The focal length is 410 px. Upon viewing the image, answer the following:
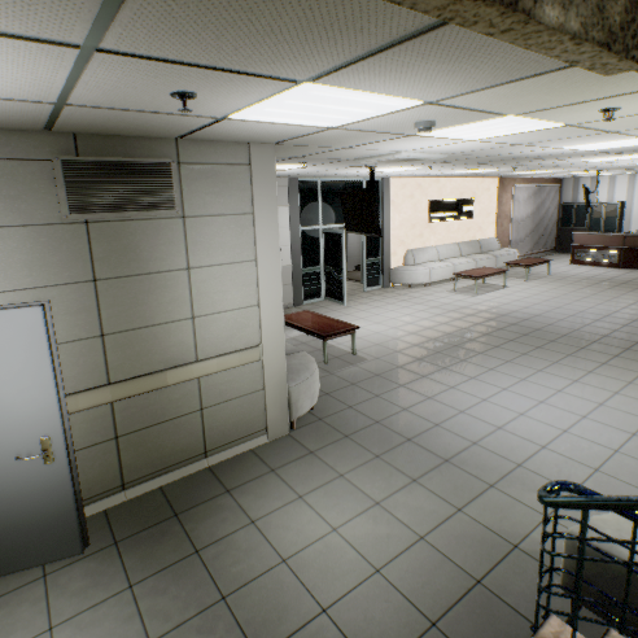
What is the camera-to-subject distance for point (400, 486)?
412cm

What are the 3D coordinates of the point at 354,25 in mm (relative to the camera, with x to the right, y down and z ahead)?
(124, -1033, 1378)

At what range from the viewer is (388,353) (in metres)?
7.49

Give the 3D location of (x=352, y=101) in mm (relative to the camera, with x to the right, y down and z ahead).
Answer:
(204, -1359, 2487)

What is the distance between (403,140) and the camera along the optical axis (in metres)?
4.30

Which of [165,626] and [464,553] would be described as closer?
[165,626]

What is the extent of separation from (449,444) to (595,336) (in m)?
5.09

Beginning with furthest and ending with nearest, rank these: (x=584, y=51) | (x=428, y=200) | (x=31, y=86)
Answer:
(x=428, y=200), (x=31, y=86), (x=584, y=51)

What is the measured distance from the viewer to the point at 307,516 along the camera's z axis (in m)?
3.78

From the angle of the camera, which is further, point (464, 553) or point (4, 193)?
point (464, 553)

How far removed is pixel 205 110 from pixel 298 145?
6.49 feet

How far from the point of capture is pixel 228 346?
172 inches

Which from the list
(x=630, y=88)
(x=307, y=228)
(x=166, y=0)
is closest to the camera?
(x=166, y=0)

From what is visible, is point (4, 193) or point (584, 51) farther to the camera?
point (4, 193)

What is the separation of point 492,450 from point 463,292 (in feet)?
26.0

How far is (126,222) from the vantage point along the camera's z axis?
11.5 ft

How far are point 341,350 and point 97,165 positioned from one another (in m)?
5.28

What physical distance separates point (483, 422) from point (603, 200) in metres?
16.8

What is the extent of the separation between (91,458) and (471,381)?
16.3 feet

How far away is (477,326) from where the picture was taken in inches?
349

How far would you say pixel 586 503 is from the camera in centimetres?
225

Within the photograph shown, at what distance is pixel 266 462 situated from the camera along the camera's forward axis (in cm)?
453

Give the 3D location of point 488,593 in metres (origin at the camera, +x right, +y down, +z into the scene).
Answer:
(1.16, 1.87, 3.06)
